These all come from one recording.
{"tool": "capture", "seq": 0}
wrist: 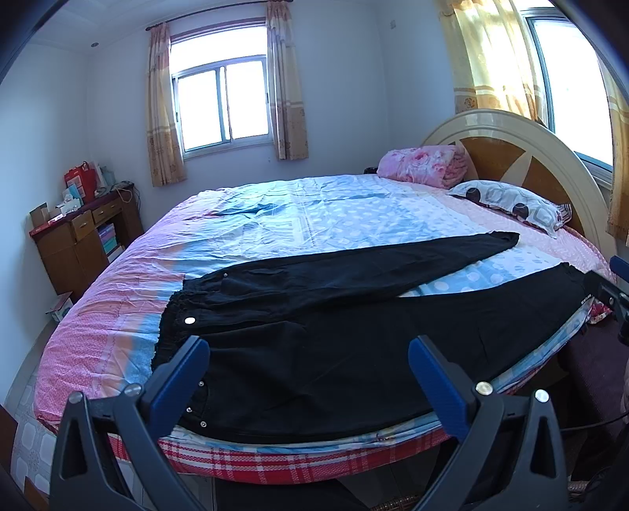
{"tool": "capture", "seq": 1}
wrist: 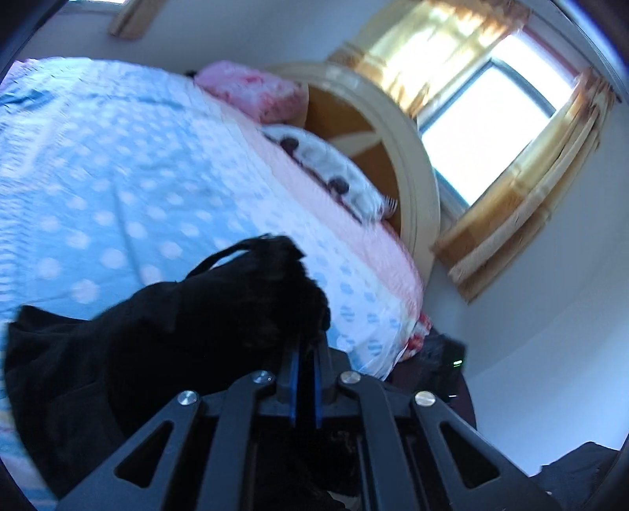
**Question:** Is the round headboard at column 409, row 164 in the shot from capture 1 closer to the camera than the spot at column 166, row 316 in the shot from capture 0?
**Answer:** No

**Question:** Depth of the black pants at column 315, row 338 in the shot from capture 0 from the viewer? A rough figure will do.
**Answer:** 327 millimetres

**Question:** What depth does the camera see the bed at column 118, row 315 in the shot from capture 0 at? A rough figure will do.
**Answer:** 376 millimetres

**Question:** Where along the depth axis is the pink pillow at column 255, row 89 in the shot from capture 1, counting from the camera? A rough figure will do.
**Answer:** 906 millimetres

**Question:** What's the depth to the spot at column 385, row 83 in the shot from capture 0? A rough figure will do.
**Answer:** 1917 millimetres

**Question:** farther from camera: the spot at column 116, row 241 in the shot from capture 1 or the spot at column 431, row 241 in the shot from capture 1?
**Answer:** The spot at column 431, row 241 in the shot from capture 1

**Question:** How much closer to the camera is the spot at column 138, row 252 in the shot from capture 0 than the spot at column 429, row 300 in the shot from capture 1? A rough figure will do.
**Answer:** 462 millimetres

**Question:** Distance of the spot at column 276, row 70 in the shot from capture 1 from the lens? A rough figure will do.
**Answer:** 1233 millimetres

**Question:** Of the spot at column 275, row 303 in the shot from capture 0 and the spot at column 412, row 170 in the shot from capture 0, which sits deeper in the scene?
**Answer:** The spot at column 412, row 170 in the shot from capture 0

